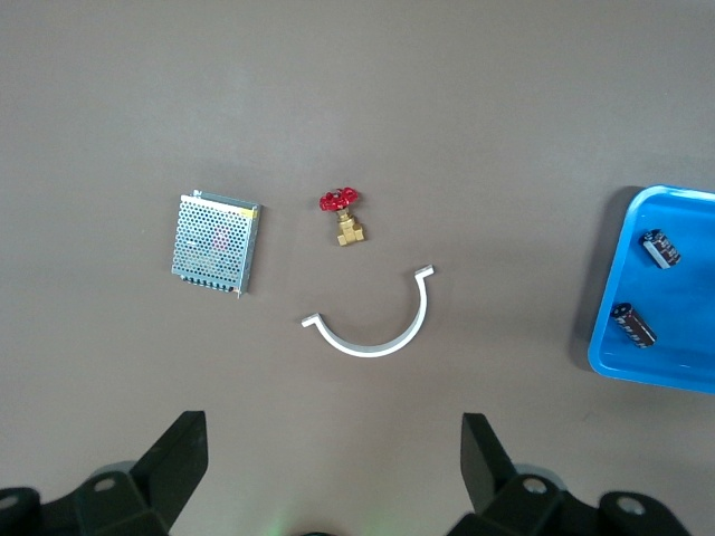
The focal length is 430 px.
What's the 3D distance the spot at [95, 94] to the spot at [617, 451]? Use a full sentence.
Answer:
Between the spot at [95, 94] and the spot at [617, 451], the distance is 91.1 cm.
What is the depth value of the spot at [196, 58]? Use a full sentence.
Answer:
The spot at [196, 58] has a depth from the camera of 57.0 cm.
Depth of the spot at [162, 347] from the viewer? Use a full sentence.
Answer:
The photo places the spot at [162, 347] at a depth of 65.5 cm.
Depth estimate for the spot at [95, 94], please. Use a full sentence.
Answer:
Relative to the camera, the spot at [95, 94] sits at a depth of 58.6 cm.
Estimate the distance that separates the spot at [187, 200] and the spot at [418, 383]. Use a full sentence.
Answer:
The real-world distance between the spot at [187, 200] and the spot at [418, 383] is approximately 41.6 cm.
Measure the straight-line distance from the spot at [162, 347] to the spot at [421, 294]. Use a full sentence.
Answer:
The real-world distance between the spot at [162, 347] and the spot at [421, 294] is approximately 39.8 cm.
